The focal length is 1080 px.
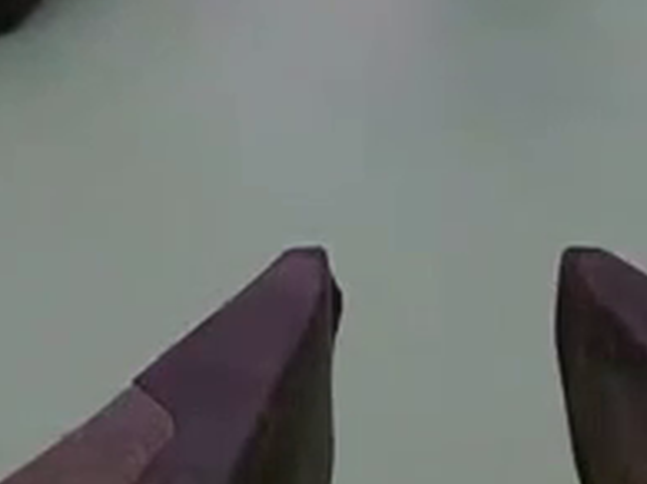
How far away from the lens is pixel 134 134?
477mm

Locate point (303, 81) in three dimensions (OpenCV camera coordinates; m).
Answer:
(-0.009, -0.074, 0.489)

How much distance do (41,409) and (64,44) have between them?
0.902 ft

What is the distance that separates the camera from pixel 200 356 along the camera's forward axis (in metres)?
0.08

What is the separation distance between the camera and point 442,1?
0.53 m

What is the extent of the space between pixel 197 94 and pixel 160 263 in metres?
0.13

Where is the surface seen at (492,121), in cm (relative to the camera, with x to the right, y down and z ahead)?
(6.9, -5.0, 43.4)

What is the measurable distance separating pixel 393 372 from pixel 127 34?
0.999 ft

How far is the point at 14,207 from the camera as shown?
0.45 metres

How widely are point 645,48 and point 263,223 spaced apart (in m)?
0.19

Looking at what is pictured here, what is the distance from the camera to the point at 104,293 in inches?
15.33

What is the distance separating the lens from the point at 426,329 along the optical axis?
0.34 m

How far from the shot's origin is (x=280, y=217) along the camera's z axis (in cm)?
40.7

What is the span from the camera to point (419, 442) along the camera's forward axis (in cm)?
30.8

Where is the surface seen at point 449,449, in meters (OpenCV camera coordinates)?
(0.035, 0.056, 0.304)

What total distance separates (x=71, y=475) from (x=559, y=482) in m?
0.24

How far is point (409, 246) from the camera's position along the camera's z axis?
37.9 cm

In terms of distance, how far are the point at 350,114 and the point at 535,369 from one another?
17.1 centimetres
